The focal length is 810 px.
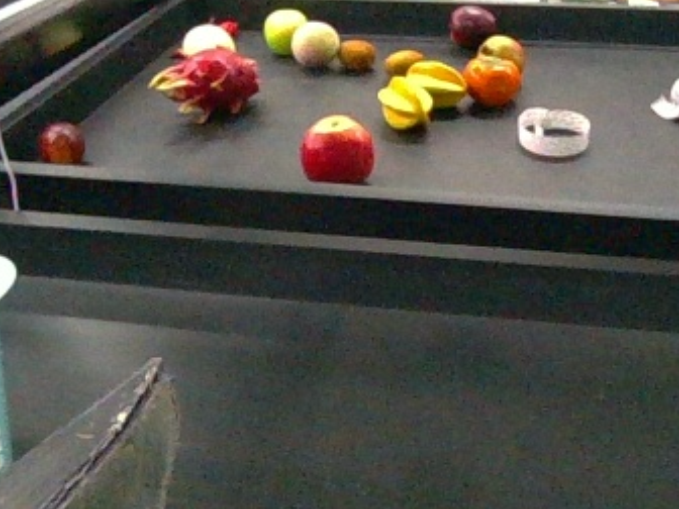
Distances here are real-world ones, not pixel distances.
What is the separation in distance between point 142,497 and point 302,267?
0.718 metres

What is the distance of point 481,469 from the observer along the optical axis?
63.7 centimetres

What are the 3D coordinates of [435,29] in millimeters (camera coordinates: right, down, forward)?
(173, -406, 1420)

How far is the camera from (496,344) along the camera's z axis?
753 mm

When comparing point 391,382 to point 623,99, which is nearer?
point 391,382

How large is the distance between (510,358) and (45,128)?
0.733 meters

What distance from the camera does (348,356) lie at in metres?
0.756

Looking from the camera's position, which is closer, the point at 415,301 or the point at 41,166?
the point at 415,301

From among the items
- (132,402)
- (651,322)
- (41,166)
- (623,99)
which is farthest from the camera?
(623,99)

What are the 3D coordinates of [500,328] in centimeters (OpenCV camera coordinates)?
(15.5, 7.1, 77.1)

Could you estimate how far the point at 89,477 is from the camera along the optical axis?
0.273 ft

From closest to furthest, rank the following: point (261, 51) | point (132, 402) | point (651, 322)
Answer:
point (132, 402)
point (651, 322)
point (261, 51)

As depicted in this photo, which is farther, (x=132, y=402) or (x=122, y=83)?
(x=122, y=83)

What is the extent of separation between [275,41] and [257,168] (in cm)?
39.4

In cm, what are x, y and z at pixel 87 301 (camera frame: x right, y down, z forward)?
(-25.4, 4.7, 85.2)

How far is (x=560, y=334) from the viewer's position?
75.7 cm

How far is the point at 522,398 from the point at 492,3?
89.5cm

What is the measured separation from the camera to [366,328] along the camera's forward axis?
0.786m

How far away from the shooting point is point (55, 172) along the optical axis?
95.4 centimetres

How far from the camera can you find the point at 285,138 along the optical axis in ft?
3.674

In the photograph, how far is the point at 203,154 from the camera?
1.094 meters

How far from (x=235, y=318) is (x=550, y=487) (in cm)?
34.9

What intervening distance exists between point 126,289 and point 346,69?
23.80 inches
